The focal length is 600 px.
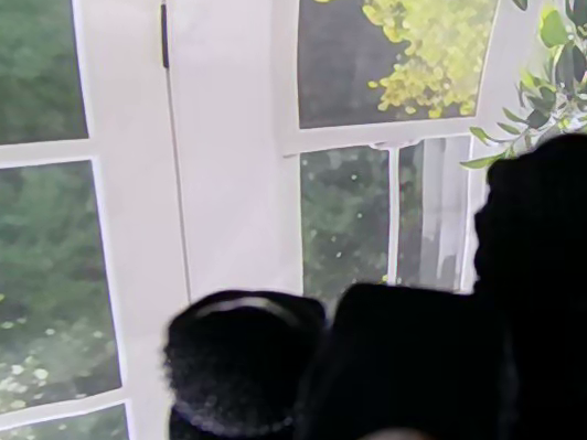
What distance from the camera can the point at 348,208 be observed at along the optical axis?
52.2cm

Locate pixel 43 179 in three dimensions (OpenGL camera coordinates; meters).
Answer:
(-0.143, 0.025, -0.420)

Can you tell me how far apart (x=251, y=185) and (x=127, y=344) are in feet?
0.466

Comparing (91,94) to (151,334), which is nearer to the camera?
(91,94)

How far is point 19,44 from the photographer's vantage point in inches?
15.25

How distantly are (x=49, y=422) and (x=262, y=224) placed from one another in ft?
0.639

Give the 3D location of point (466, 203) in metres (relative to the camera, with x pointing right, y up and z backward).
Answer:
(0.166, 0.016, -0.569)

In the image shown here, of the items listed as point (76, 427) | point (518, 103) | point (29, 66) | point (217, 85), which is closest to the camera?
point (29, 66)

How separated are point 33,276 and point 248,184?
5.70 inches

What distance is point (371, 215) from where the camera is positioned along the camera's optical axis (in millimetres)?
534

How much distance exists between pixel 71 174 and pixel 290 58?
0.520ft

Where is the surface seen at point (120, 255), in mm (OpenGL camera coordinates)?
(-111, -24, -463)

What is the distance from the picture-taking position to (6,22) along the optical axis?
38.1 cm

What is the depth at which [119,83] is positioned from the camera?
41.6 cm

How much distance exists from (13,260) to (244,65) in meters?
0.186

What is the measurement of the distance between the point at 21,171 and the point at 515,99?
39.6 cm

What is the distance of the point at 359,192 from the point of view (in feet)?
1.705

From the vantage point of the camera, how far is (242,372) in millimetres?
83

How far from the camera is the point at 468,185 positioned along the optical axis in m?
0.563

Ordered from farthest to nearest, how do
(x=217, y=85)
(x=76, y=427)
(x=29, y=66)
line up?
(x=76, y=427) > (x=217, y=85) > (x=29, y=66)

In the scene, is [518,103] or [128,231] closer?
[128,231]

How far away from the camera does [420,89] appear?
500 mm
